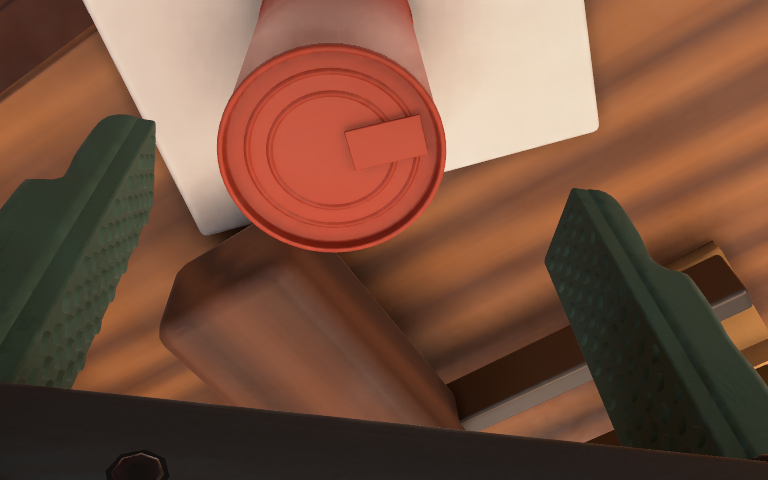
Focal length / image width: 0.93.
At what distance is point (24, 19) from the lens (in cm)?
111.2

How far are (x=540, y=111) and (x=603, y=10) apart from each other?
55 millimetres

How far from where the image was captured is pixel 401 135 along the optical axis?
0.222 metres

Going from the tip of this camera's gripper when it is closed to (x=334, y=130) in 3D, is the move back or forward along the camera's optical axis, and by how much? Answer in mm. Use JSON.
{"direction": "forward", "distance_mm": 70}

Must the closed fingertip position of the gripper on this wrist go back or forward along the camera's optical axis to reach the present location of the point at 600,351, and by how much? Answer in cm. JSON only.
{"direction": "back", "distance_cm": 2.4}

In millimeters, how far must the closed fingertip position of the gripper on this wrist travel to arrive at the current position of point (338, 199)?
85

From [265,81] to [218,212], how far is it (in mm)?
180

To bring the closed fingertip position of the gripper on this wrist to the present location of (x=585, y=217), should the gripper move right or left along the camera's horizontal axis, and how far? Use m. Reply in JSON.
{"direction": "right", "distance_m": 0.045}

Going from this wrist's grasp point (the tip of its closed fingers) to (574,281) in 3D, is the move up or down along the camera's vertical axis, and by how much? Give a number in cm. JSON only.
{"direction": "down", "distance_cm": 1.8}

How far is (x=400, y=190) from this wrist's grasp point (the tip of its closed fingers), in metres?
0.084

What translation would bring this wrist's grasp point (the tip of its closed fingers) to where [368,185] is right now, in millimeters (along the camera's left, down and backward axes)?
(1, -8, -81)

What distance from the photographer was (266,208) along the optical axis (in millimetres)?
237

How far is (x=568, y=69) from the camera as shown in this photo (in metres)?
0.347

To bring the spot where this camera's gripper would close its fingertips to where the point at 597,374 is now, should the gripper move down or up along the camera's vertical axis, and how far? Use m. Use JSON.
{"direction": "down", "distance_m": 0.034}

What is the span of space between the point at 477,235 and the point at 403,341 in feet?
0.247

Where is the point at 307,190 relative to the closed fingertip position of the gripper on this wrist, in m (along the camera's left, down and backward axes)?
(0.021, -0.007, -0.081)

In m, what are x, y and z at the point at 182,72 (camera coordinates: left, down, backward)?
(0.096, -0.079, -0.339)

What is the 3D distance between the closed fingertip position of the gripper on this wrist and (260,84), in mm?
78

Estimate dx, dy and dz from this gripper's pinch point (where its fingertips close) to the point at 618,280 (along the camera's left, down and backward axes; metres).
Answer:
(-0.046, 0.017, 0.025)

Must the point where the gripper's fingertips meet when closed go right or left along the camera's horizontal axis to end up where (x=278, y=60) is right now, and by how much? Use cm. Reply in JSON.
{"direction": "left", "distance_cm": 2.6}
